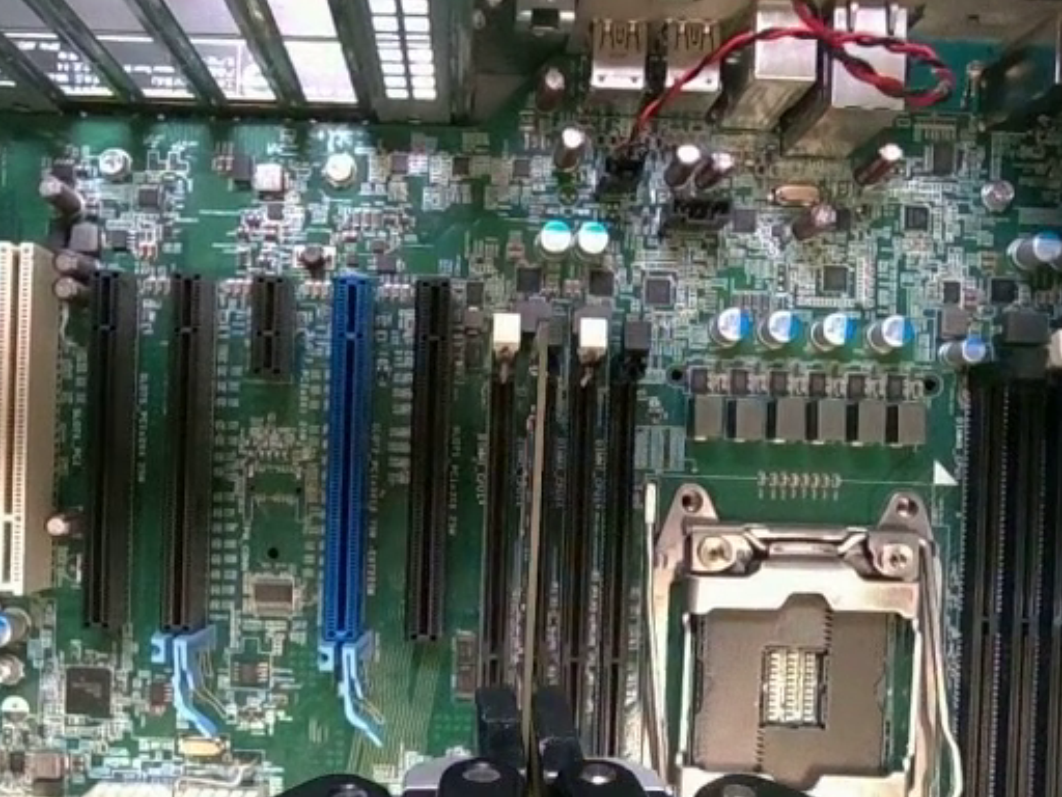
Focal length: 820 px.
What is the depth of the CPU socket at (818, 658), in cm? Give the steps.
Physical size: about 6.7 cm
Opposite edges: (682, 653), (941, 663)
Size in the image = sqrt((941 - 682)^2 + (663 - 653)^2) = 259 px
Distance from the camera = focal length * physical size / size in the image = 820 * 6.7 / 259 = 21.2 cm
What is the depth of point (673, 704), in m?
0.208
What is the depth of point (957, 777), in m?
0.204
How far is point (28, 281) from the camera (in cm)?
19.4
